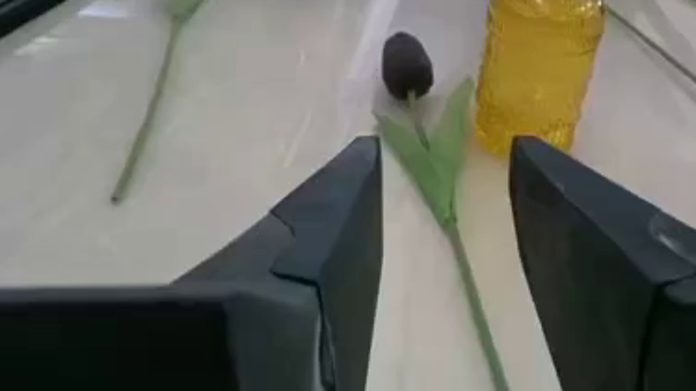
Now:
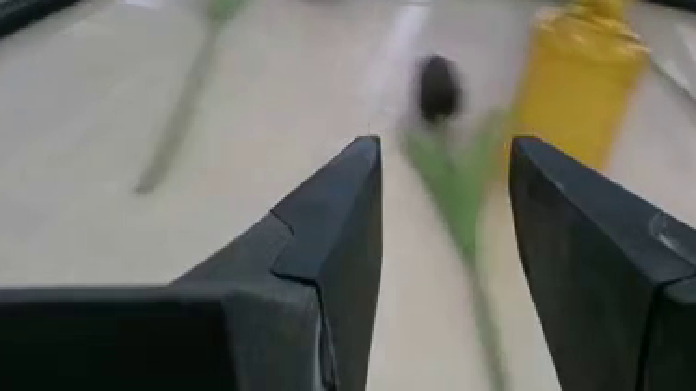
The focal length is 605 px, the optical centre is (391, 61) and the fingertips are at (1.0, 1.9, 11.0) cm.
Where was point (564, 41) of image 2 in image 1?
[526, 5]
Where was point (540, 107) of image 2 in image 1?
[508, 72]
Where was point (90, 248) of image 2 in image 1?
[67, 265]
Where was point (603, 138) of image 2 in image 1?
[574, 95]
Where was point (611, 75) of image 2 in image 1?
[575, 33]
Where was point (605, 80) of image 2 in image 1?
[571, 39]
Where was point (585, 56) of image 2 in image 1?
[547, 18]
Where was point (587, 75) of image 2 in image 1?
[552, 36]
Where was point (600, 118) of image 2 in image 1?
[569, 76]
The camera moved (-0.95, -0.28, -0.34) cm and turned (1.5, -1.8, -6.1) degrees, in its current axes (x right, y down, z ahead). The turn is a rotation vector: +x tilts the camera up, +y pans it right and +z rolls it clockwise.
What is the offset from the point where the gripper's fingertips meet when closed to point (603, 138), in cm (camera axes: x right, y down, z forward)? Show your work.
Match in image 1: (574, 95)
Lens distortion: small, but the shift is too small to rely on once the turn is undone
Depth by eye ≈ 34.5 cm
Right of the camera = (x - centre x) * depth / focal length = (603 - 391) * 34.5 / 605 = 12.1 cm
Down from the camera = (y - centre y) * depth / focal length = (138 - 61) * 34.5 / 605 = 4.4 cm
Offset = (right, down, depth) - fingertips = (12.1, 4.4, 34.5) - (1.0, 1.9, 11.0) = (11.1, 2.5, 23.5) cm
Between the fingers? no
